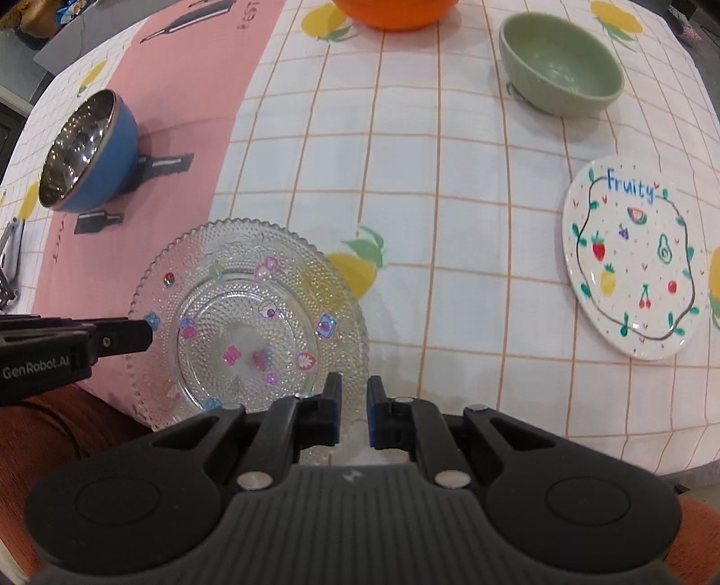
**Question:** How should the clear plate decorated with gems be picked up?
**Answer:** Grip it gently by its rim, keeping clear of the stuck-on gems.

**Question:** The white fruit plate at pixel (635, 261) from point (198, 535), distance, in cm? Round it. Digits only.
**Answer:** 27

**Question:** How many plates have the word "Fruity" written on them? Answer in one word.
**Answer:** One

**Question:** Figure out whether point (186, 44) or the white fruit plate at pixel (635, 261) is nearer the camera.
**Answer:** white fruit plate at pixel (635, 261)

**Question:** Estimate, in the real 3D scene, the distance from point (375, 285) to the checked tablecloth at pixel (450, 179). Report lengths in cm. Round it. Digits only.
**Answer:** 9

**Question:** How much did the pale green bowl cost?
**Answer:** The photo can't tell us what the pale green bowl cost.

